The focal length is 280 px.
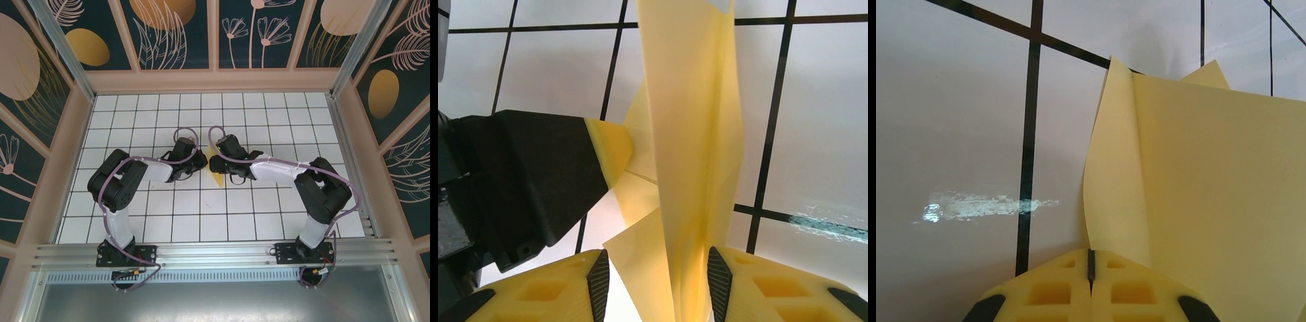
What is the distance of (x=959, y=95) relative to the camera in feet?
0.244

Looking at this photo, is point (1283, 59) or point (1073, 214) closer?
point (1073, 214)

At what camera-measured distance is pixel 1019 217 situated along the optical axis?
0.084 metres

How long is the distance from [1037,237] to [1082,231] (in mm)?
17

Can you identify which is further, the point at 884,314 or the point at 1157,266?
the point at 1157,266

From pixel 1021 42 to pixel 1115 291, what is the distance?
7.7cm

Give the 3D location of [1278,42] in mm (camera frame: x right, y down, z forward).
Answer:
(154, -97, 229)

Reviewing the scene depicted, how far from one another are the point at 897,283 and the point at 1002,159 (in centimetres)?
3.9

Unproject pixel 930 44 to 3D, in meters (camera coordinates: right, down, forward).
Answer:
(-0.041, -0.030, 0.071)

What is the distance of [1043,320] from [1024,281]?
15 mm

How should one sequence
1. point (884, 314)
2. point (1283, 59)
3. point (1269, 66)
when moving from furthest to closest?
point (1283, 59) > point (1269, 66) > point (884, 314)

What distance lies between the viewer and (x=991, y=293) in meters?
0.064

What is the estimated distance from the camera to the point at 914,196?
2.64 inches

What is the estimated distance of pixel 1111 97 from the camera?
0.109 m

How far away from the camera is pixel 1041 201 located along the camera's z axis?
3.48 inches

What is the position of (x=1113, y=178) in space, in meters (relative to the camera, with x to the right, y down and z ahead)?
(0.008, 0.007, 0.107)

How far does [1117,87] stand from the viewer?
111 millimetres

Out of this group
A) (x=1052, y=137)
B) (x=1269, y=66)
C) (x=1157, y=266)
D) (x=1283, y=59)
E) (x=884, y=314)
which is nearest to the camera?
(x=884, y=314)

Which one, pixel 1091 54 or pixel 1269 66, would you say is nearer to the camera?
pixel 1091 54

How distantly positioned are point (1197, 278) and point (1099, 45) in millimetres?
96

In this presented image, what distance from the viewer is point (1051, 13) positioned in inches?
3.69

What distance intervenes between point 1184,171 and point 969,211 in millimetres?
76

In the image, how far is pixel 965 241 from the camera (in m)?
0.074
